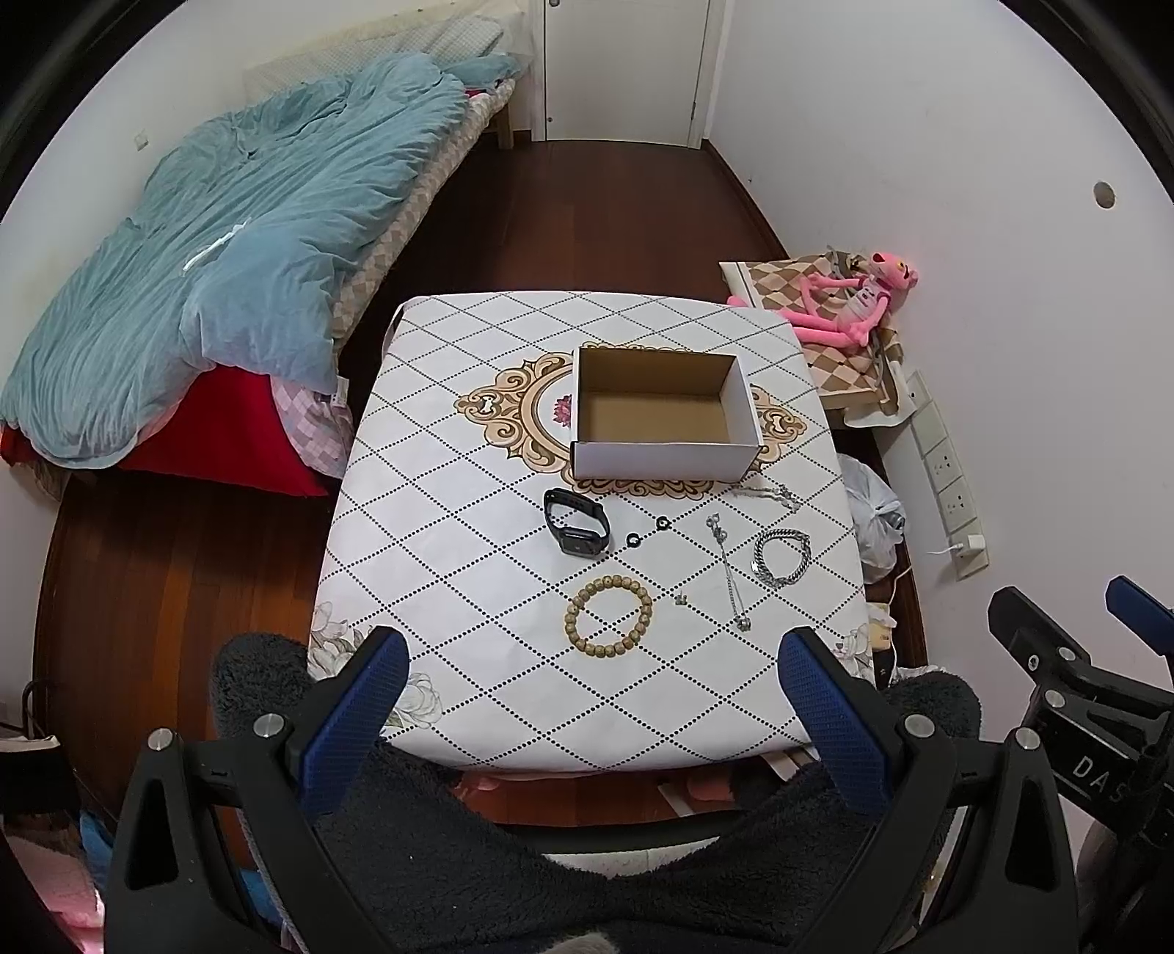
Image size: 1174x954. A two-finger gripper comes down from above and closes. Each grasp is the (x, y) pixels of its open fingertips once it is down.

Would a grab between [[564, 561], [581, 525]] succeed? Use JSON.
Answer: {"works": true}

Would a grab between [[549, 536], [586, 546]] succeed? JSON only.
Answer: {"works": false, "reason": "finger_hits_object"}

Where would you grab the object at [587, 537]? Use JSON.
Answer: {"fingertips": [[569, 573], [582, 517]]}

